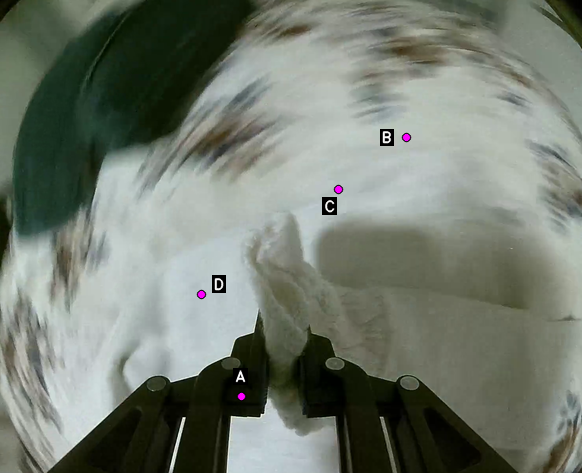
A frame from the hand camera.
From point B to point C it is three inches.
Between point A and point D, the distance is four inches.
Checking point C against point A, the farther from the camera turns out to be point C.
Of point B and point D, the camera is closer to point D.
